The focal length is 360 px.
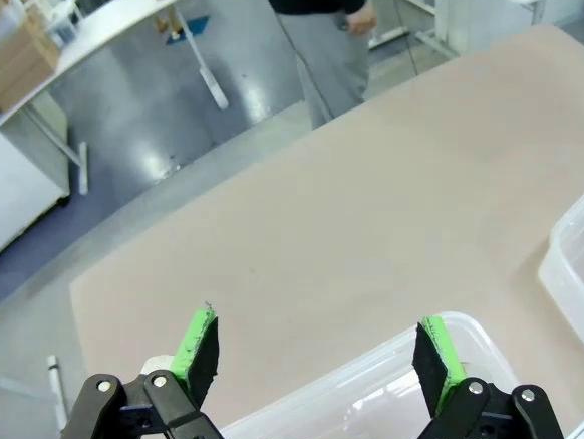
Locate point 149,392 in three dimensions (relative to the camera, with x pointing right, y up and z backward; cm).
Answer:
(-4.0, -4.8, -8.8)

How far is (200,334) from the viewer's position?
0.118 meters

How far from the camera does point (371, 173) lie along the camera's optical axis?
540 mm

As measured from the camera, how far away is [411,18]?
1.835 meters

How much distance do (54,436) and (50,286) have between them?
0.797 metres

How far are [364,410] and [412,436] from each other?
0.067 meters

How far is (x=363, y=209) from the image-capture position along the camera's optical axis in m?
0.513

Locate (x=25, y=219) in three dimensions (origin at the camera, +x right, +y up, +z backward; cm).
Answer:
(-161.7, 1.5, -179.3)

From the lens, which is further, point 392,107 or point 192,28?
point 192,28

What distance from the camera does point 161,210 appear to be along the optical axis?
168.8 cm

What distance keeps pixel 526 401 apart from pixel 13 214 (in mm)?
2387

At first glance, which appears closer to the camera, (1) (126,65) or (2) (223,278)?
(2) (223,278)

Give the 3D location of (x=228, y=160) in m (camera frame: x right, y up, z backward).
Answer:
(-0.310, 0.289, -1.737)

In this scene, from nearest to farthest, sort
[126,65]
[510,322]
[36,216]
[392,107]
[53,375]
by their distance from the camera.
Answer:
1. [510,322]
2. [392,107]
3. [53,375]
4. [36,216]
5. [126,65]

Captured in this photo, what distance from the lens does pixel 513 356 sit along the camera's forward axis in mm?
365

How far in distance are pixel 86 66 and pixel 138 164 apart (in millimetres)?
1842

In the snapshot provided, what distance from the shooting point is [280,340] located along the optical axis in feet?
1.469

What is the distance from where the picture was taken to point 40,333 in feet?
4.979

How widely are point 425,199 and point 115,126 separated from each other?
222.9 centimetres

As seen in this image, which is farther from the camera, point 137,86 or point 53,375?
point 137,86

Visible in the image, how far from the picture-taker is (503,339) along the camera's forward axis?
0.379 m

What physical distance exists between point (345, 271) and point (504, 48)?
23.48 inches

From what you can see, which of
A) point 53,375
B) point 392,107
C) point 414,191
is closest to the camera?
point 414,191
